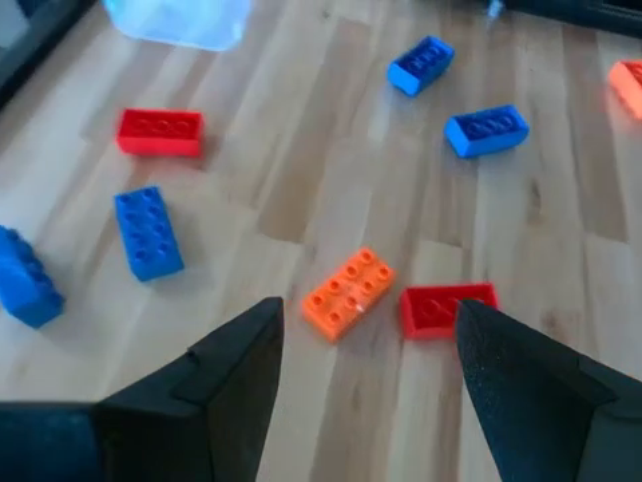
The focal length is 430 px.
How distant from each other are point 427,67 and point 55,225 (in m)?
0.351

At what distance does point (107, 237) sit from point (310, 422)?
19.7 cm

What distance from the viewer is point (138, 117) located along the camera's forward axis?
354 millimetres

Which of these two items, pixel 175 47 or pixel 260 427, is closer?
pixel 260 427

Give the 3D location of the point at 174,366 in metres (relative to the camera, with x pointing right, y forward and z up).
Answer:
(-0.024, 0.071, -0.020)

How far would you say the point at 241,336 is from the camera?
0.082 metres

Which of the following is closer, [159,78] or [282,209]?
[282,209]

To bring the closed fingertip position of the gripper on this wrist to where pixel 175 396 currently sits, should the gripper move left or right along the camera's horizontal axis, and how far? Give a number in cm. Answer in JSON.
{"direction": "left", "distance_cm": 3.5}

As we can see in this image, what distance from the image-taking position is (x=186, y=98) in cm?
39.7

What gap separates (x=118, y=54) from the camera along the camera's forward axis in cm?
41.8

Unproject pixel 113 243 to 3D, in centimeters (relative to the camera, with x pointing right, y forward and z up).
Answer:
(-15.2, 32.1, -0.2)

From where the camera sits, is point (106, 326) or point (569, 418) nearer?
point (569, 418)

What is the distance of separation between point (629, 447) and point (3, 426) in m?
0.067

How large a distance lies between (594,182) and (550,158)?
4.4 cm

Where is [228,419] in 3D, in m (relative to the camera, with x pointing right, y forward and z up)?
(-0.014, 0.067, -0.028)

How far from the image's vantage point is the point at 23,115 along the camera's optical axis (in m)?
0.373

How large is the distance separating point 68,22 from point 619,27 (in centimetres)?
60.0

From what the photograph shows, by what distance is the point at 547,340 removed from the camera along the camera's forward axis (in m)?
0.080

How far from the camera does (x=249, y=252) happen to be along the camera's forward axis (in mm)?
325

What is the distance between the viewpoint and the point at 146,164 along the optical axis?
35.8cm

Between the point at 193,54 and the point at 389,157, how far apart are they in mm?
219

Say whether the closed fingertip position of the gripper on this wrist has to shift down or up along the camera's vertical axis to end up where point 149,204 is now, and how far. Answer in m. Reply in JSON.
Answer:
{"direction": "up", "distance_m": 0.046}

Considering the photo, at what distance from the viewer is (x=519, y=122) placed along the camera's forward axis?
1.247 feet

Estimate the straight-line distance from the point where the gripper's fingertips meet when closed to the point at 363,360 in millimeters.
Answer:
193

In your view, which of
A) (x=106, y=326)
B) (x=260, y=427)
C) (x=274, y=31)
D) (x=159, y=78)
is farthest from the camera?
(x=274, y=31)

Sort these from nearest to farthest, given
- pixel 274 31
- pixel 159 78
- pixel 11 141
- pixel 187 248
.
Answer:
pixel 187 248, pixel 11 141, pixel 159 78, pixel 274 31

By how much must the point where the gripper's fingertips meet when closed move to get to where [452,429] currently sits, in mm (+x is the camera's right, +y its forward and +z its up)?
(71, 166, -101)
